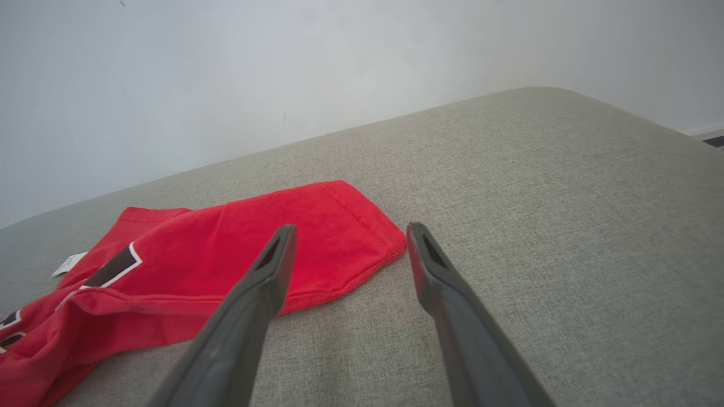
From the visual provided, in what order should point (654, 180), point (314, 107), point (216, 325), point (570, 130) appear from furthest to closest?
point (314, 107) → point (570, 130) → point (654, 180) → point (216, 325)

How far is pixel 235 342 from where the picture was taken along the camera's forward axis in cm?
6.3

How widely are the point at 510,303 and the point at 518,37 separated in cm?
51.6

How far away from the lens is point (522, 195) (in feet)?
0.673

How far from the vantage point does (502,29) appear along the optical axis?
0.469m

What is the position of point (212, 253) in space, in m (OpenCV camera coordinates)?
(-0.097, 0.033, 0.181)

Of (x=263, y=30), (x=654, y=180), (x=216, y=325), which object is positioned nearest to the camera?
(x=216, y=325)

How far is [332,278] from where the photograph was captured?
0.559 feet

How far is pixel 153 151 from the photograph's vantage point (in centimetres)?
53.7

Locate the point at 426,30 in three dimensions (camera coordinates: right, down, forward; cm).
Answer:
(10.9, -29.1, 46.4)

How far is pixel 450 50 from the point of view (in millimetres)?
483

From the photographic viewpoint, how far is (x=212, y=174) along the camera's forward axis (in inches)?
13.91

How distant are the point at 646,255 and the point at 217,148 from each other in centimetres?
61.2

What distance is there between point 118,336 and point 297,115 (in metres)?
0.439

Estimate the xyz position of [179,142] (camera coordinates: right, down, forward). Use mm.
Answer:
(-354, -117, 533)

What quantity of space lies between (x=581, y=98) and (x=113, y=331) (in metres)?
0.504

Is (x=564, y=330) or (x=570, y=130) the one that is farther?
(x=570, y=130)

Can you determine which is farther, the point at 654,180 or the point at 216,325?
the point at 654,180

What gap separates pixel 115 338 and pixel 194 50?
461mm

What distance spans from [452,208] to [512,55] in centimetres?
44.4

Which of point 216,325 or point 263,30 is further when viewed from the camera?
point 263,30

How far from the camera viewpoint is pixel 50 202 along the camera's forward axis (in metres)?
0.577

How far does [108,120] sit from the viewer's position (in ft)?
1.633
